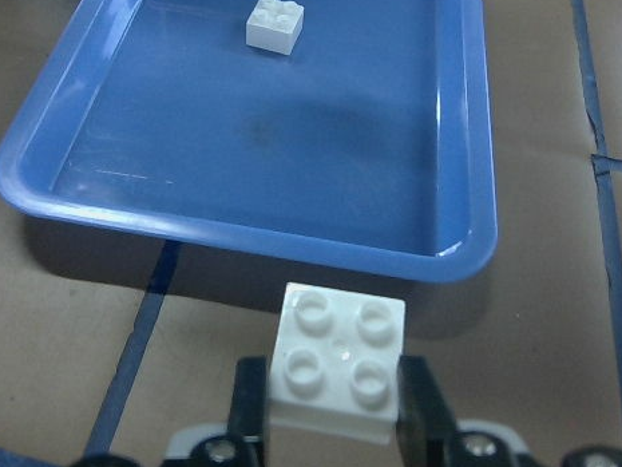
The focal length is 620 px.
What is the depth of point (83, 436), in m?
0.27
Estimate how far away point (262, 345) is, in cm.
30.4
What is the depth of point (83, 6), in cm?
40.8
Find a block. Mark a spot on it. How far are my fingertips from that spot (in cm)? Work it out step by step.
Where the fingertips would meet: at (332, 396), depth: about 16.0 cm
Block: at (339, 345), depth: about 15.5 cm
Forward = object depth - fingertip depth = 15.5 - 16.0 = -0.5 cm
Right of the fingertips: about 0.1 cm
Down from the fingertips: about -1.5 cm
Straight-line distance = sqrt(forward^2 + right^2 + down^2) = sqrt((-0.5)^2 + 0.1^2 + (-1.5)^2) = 1.6 cm
